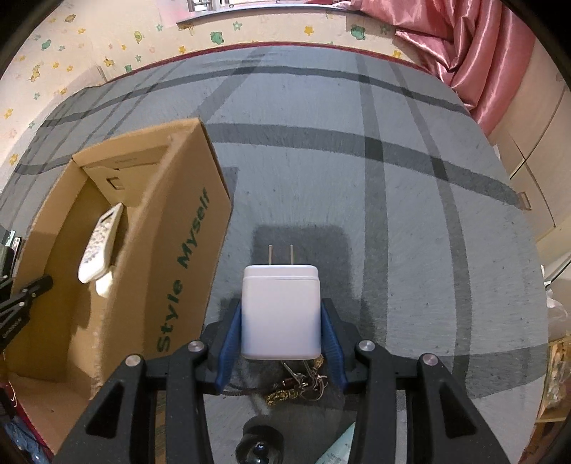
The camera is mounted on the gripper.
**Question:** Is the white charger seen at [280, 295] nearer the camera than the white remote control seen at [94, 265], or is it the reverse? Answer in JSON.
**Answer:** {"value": "white charger"}

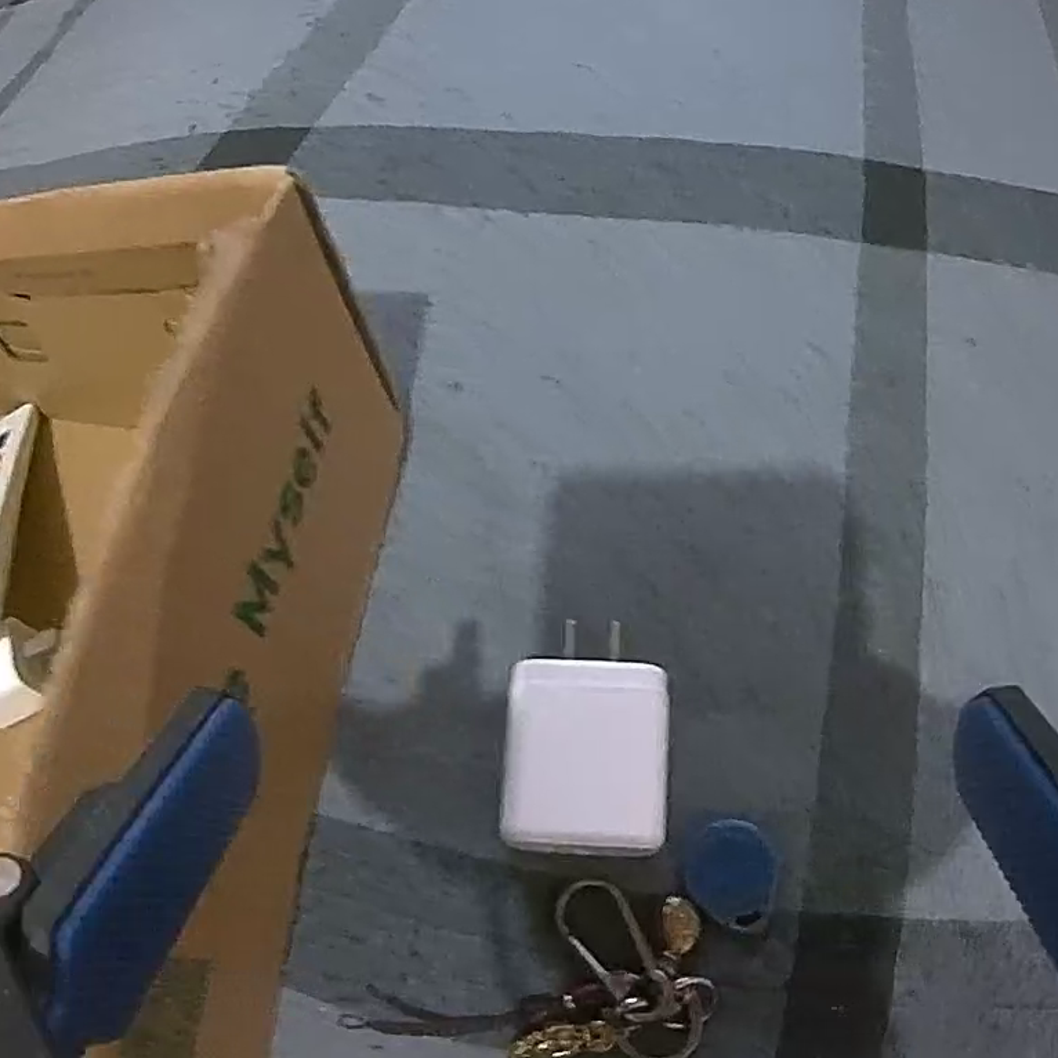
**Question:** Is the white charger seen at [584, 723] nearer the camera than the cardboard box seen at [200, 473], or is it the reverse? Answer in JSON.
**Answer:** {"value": "cardboard box"}

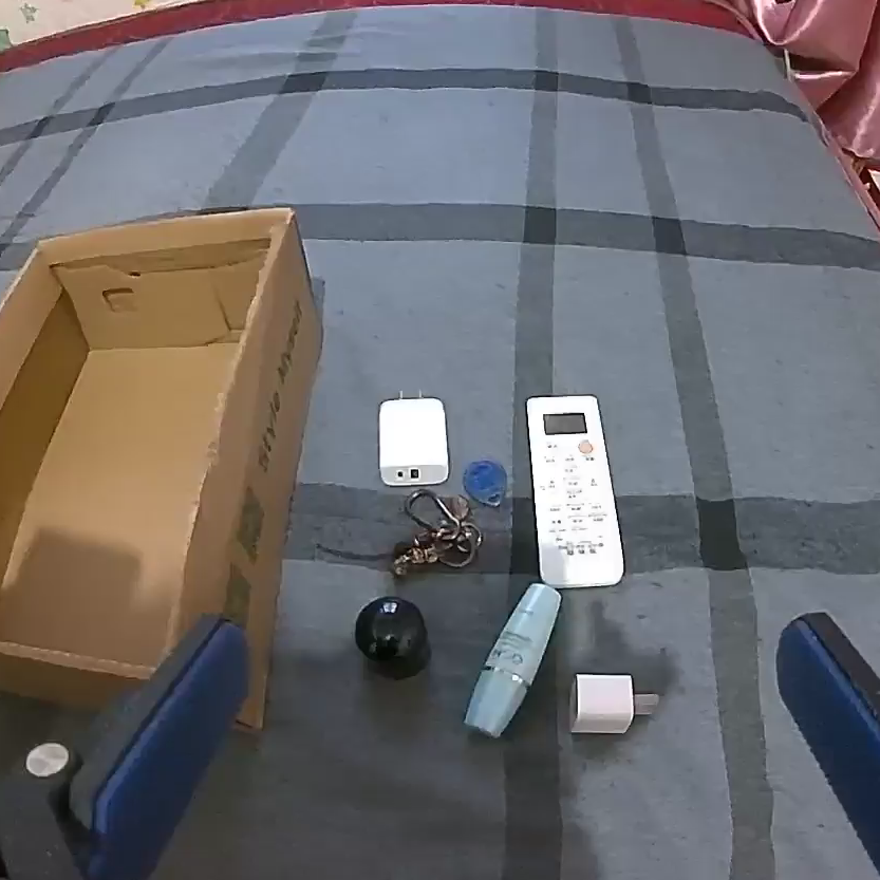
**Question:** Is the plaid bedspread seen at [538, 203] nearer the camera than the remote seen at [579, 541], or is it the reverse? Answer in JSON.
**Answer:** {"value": "remote"}

